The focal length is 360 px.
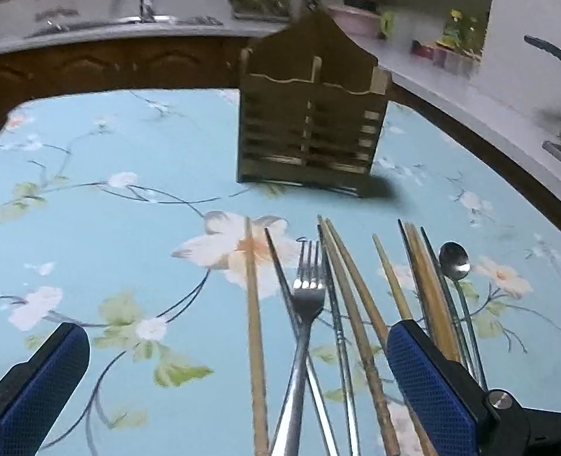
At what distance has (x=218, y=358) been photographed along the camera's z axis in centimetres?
20.8

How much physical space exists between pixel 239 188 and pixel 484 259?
265 millimetres

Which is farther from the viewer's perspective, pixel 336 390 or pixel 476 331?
pixel 476 331

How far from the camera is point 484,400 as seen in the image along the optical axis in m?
0.068

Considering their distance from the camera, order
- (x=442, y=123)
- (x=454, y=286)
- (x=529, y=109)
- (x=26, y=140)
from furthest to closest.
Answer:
(x=529, y=109) > (x=442, y=123) > (x=26, y=140) > (x=454, y=286)

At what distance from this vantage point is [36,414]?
0.065 metres

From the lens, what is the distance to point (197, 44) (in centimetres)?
117.8

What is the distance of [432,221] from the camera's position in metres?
0.369

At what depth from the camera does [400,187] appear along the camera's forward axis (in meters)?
0.420

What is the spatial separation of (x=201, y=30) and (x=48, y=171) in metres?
1.025

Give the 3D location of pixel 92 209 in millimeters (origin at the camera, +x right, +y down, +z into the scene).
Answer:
(-174, -17, 304)

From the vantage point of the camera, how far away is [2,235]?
9.92 inches

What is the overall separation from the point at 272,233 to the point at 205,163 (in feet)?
0.458

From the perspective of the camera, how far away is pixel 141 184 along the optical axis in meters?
0.349

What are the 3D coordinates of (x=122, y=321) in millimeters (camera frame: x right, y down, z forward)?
(-102, 62, 215)

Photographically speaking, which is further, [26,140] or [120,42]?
[120,42]

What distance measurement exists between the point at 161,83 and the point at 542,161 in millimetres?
1236

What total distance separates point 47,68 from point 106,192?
3.709 ft

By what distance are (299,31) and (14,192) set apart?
0.352 metres

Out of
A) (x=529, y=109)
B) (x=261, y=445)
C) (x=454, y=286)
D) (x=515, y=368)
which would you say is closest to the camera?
(x=261, y=445)

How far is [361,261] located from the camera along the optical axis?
301 millimetres

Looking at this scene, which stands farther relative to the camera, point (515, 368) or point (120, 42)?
point (120, 42)

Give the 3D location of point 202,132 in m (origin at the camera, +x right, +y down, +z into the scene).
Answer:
(-0.104, -0.130, 0.470)
